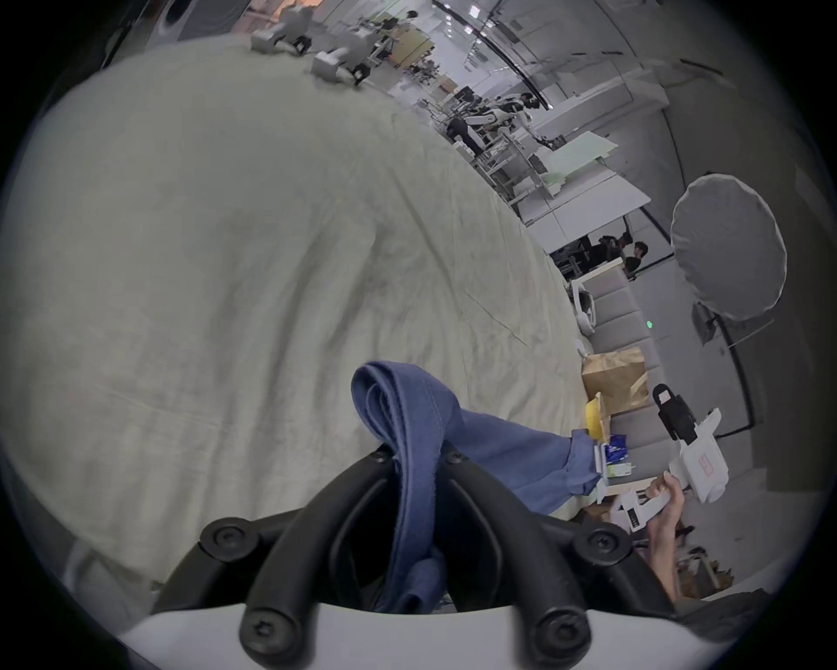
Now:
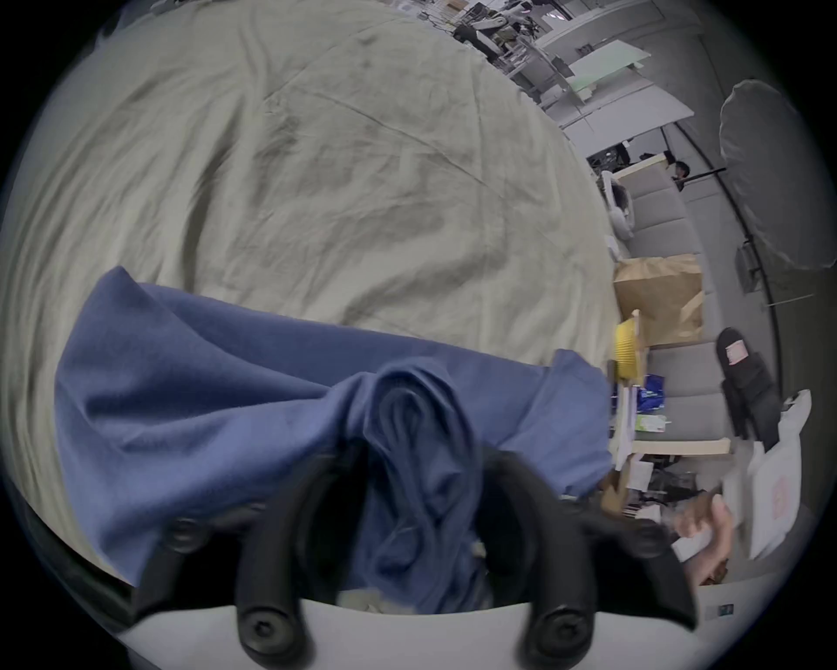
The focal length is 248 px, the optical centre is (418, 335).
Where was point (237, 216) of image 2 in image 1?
[474, 387]
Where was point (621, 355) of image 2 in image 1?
[590, 424]
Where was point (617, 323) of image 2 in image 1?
[585, 403]
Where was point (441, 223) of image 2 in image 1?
[517, 378]
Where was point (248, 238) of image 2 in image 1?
[479, 397]
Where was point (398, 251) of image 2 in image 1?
[510, 396]
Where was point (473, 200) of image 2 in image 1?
[523, 360]
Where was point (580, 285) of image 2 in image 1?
[563, 387]
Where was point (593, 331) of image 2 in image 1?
[571, 413]
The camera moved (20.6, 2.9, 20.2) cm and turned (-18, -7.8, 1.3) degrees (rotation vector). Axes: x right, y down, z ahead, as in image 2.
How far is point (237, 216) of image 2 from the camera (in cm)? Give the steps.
In image 1: (474, 387)
Lens distortion: too large to triangulate
Estimated depth ~ 9.6 cm
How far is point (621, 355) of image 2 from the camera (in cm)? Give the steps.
In image 1: (590, 424)
Lens distortion: too large to triangulate
Estimated depth ~ 43.4 cm
